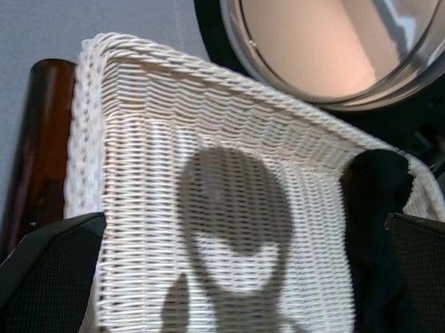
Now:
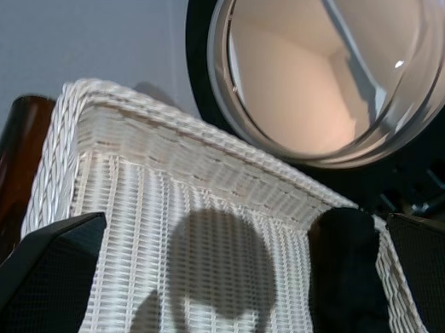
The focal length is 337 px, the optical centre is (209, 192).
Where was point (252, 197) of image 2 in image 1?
[282, 146]
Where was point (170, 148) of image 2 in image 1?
[195, 101]
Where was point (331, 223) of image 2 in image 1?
[364, 167]
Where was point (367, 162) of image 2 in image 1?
[400, 99]
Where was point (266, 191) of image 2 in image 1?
[296, 138]
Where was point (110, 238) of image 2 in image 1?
[147, 199]
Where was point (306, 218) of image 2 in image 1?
[338, 163]
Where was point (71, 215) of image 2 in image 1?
[106, 178]
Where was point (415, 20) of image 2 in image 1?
out of view
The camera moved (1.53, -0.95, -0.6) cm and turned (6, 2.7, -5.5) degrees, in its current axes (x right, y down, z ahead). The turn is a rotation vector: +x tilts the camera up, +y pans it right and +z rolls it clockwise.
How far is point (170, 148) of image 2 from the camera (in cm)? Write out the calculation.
Match in image 1: (195, 101)
Lens distortion: small
With the camera's turn undone = (195, 101) rotated by (-6, -2.7, 5.5) degrees = (187, 136)
Shift in x = 187 - 170 = 17 px
Pixels from centre = 187 - 209 = -22 px
Depth = (focal length * move right - pixels from centre * move ahead) / shift = (337 * 1.53 - (-22) * (-0.6)) / 17 = (515.61 - 13.2) / 17 = 502.41 / 17 = 29.6 cm
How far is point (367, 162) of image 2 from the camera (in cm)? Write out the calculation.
Match in image 1: (400, 99)
Lens distortion: small
With the camera's turn undone = (400, 99) rotated by (-6, -2.7, 5.5) degrees = (382, 155)
Shift in x = 382 - 367 = 15 px
Pixels from centre = 382 - 209 = 173 px
Depth = (focal length * move right - pixels from centre * move ahead) / shift = (337 * 1.53 - 173 * (-0.6)) / 15 = (515.61 - (-103.8)) / 15 = 619.41 / 15 = 41.3 cm
